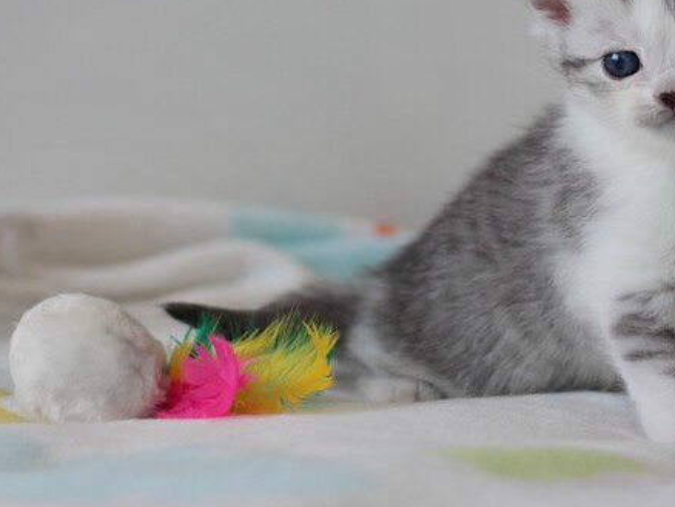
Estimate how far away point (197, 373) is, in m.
0.496
